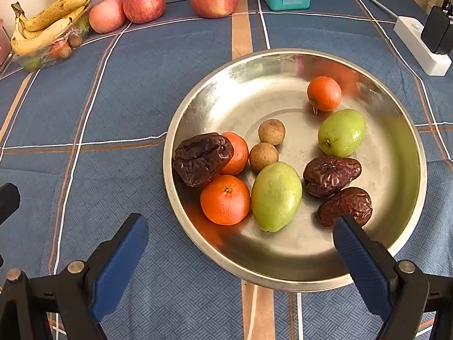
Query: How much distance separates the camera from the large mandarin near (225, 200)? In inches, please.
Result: 6.9 inches
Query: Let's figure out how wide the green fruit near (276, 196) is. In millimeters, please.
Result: 38 millimeters
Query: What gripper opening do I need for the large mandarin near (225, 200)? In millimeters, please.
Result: 39 millimeters
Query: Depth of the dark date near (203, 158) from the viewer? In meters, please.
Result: 0.172 meters
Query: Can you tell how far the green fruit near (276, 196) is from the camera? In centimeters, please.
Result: 17.2 centimeters
